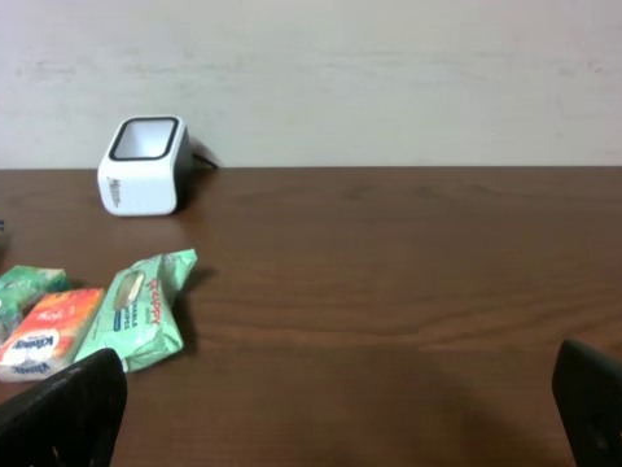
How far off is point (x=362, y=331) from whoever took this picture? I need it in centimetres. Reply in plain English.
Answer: Looking through the camera, point (x=362, y=331) is about 33.1 cm away.
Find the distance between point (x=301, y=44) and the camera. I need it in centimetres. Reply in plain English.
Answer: From the look of it, point (x=301, y=44) is 53.3 cm from the camera.
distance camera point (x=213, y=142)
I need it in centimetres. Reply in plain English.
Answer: From where the picture was taken, point (x=213, y=142) is about 61.1 cm away.
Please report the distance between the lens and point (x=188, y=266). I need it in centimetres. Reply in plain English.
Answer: The z-distance from the camera to point (x=188, y=266) is 36.4 cm.
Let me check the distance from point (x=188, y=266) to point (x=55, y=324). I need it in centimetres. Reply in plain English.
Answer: In the real scene, point (x=188, y=266) and point (x=55, y=324) are separated by 10.4 cm, point to point.
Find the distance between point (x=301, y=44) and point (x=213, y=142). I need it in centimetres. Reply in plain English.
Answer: Measured in 3D, the distance from point (x=301, y=44) to point (x=213, y=142) is 18.5 cm.
